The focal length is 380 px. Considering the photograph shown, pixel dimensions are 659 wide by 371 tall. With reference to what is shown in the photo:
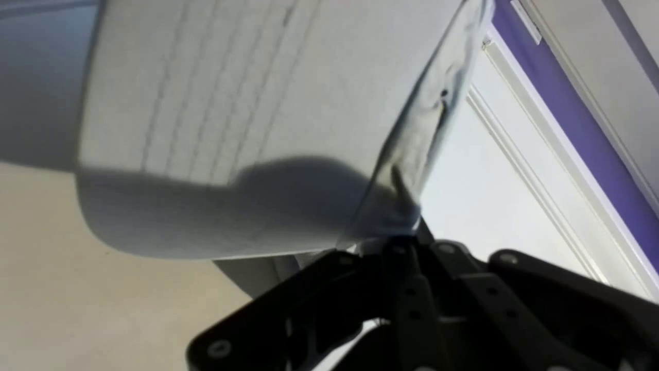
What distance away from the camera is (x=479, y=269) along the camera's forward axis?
11.8 centimetres

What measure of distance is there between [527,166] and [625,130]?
0.665 meters

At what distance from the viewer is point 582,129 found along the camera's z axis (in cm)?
88.1

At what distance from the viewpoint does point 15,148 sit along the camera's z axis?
169 millimetres

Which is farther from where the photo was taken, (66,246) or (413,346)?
(66,246)

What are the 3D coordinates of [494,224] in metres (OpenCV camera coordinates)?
(0.195, 0.044, 0.453)

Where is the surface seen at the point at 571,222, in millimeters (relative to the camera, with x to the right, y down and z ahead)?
(358, 53, 565)

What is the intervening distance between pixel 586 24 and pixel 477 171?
2.464 feet

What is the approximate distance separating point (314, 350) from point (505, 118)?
54.1cm

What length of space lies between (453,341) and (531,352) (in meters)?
0.018

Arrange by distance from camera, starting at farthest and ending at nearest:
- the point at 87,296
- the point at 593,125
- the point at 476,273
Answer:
the point at 593,125, the point at 87,296, the point at 476,273

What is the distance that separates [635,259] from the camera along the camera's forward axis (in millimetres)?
642

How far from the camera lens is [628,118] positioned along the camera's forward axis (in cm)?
97.0

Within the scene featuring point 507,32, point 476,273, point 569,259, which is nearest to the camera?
point 476,273

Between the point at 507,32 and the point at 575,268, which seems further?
the point at 507,32

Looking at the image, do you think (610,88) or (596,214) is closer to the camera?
(596,214)

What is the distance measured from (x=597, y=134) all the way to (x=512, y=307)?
1064 millimetres

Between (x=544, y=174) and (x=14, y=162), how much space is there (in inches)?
23.84

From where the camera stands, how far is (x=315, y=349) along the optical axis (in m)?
0.109

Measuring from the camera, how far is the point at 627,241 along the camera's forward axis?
0.641 meters

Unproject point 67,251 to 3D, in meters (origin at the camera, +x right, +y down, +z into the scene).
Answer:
(-0.119, 0.029, 0.170)

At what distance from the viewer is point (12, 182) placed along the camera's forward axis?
16.5cm

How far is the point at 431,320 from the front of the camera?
8.7 cm
